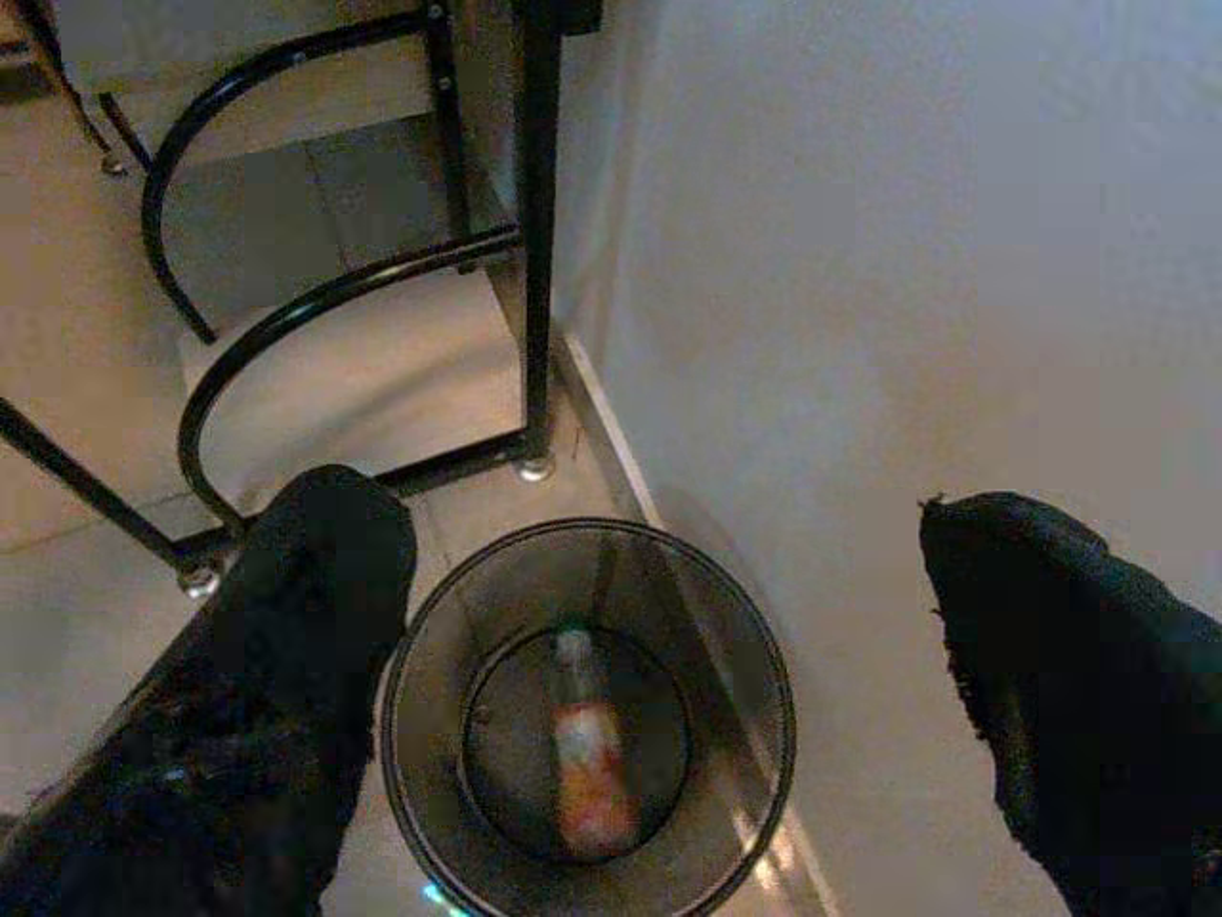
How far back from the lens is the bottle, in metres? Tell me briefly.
Estimated at 0.644 m.
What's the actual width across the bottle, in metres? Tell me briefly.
I'd say 0.056 m.
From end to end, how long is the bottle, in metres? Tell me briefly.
close to 0.187 m
